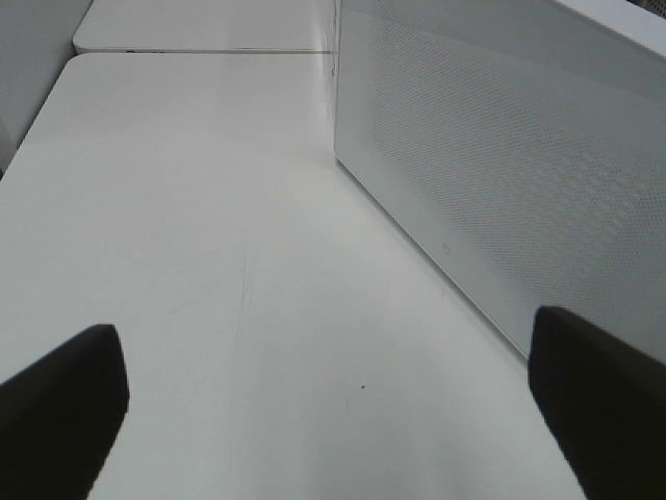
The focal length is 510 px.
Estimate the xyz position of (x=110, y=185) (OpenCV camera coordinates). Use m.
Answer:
(-0.224, -0.042, 0.525)

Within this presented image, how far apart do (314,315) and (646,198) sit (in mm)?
252

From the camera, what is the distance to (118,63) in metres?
0.689

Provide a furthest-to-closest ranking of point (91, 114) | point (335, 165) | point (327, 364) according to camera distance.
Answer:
1. point (91, 114)
2. point (335, 165)
3. point (327, 364)

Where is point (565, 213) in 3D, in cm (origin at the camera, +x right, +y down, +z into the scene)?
(14.0, -0.9, 30.9)

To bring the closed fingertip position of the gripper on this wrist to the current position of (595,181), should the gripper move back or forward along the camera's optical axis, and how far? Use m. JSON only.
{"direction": "forward", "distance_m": 0.162}

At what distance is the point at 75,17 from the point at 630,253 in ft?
2.510

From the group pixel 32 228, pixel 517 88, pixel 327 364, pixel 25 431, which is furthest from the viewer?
pixel 32 228

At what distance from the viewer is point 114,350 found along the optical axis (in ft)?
0.382

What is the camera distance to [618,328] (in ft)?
1.001

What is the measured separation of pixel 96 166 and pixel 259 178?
6.84 inches

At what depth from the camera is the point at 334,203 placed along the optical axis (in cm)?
51.3

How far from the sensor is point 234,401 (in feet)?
1.217

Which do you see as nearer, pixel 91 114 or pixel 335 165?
pixel 335 165

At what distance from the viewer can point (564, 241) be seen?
31.7cm

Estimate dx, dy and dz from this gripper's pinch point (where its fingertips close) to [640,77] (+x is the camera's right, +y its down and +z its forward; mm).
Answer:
(143, -101, 119)

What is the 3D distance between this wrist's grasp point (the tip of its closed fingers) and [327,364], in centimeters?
28.1

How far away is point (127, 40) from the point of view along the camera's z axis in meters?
0.730

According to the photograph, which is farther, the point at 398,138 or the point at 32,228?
the point at 32,228

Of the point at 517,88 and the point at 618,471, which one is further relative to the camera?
the point at 517,88

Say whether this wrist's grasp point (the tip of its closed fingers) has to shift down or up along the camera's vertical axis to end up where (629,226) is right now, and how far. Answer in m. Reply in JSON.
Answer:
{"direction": "up", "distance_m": 0.032}

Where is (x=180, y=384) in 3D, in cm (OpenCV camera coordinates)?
(-11.0, 11.5, 37.9)

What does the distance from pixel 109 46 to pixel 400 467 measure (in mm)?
657

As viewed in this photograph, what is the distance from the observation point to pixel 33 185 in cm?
52.3

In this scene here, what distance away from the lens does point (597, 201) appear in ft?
0.939

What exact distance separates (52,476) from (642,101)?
0.881 ft

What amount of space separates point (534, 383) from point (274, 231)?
38.0cm
